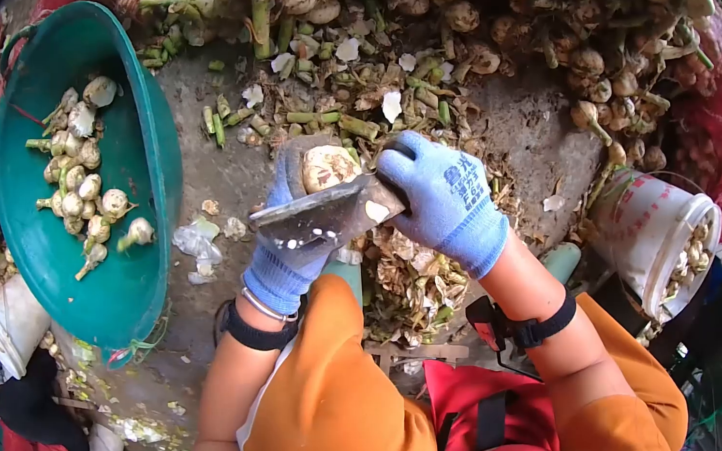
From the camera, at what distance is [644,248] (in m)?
0.330

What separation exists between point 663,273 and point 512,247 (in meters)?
0.334

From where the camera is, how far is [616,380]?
183 mm

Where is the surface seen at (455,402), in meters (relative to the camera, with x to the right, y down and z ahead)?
(0.118, 0.226, 0.315)

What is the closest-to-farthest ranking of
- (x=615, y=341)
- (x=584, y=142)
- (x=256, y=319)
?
(x=256, y=319) → (x=615, y=341) → (x=584, y=142)

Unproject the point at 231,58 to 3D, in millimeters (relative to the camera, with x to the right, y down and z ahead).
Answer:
(-197, -251, 361)

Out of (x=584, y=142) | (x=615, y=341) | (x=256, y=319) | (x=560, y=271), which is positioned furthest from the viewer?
(x=560, y=271)

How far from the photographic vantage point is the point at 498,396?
10.70 inches

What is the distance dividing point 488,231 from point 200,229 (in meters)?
0.446

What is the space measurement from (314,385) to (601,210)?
0.596 m

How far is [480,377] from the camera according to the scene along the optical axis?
34.9 cm

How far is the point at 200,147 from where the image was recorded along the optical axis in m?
0.412

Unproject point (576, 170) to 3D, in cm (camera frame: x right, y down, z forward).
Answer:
(40.7, -11.4, 45.2)

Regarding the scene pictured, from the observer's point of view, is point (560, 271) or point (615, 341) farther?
point (560, 271)

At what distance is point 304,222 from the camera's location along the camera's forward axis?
19.0 centimetres

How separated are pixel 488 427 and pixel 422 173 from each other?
277mm

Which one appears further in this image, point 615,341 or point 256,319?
point 615,341

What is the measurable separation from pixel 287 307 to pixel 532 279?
0.224m

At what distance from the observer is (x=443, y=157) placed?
0.232 m

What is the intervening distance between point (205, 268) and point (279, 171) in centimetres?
36.6

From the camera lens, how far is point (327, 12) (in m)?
0.305

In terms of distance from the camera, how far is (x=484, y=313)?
29.3cm
